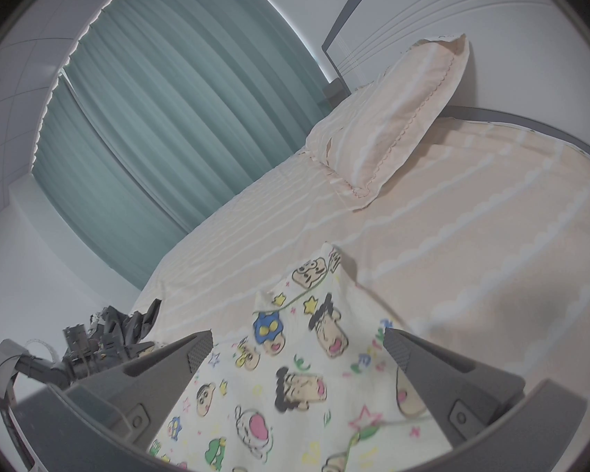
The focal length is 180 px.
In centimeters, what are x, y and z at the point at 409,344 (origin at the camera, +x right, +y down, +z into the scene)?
(5.2, 4.8, 6.4)

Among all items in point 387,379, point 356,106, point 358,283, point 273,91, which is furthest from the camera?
point 273,91

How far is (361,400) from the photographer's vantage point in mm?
107

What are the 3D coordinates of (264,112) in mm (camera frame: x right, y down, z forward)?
(-227, -920, 1174)

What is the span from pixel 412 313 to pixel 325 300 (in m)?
0.097

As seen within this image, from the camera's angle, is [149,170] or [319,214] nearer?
[319,214]

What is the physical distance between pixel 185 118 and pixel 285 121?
78.9 cm

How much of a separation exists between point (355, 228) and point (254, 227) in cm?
33.1

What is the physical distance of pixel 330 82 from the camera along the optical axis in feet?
3.347

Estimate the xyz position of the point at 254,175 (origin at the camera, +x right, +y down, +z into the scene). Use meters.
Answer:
(-0.333, -0.500, 1.419)

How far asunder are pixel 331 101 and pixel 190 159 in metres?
1.177

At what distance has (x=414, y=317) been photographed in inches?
5.35

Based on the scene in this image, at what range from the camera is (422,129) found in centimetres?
26.4

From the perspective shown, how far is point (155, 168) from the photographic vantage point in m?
1.277

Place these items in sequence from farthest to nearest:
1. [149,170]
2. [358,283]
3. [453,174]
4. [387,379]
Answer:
[149,170] → [453,174] → [358,283] → [387,379]

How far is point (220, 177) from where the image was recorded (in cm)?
139.8

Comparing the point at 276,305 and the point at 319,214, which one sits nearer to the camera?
the point at 276,305

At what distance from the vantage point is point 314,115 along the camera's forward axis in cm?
127.0

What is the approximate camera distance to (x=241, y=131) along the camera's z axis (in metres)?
1.229

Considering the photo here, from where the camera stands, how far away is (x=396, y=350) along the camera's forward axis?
0.073m

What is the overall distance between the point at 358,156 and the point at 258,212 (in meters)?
0.374

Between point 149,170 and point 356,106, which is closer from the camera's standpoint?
point 356,106

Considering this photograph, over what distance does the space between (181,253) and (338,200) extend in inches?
39.99
